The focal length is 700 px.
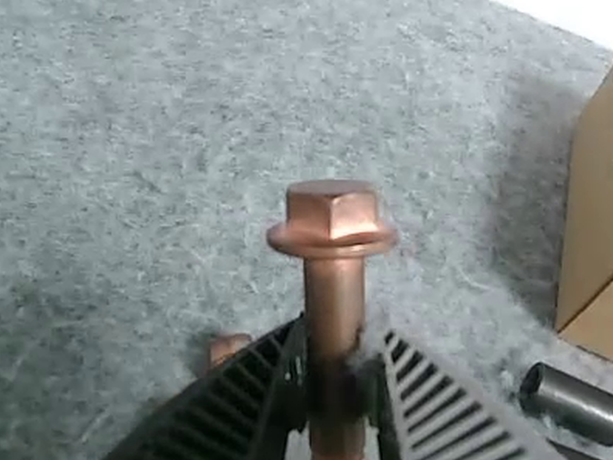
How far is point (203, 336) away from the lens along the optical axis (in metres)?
0.231

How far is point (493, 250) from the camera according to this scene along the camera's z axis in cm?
29.1

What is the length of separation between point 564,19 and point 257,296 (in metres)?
0.308

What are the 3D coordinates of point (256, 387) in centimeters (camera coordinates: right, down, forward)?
(-0.8, 2.4, 10.9)

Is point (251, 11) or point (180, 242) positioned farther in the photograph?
point (251, 11)

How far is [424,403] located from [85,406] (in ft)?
0.439

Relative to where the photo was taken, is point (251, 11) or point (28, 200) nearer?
point (28, 200)

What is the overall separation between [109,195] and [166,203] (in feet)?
0.066

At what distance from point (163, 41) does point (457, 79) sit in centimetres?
15.2

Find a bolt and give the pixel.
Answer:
(332, 293)

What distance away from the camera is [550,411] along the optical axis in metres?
0.233

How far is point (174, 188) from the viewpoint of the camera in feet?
0.881

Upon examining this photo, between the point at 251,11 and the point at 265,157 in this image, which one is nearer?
the point at 265,157

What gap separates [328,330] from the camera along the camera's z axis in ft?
0.386

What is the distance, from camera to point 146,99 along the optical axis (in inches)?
11.68

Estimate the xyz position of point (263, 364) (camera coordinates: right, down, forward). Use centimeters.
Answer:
(-0.7, 2.2, 11.3)

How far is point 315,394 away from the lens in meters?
0.119

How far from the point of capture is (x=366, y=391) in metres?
0.117
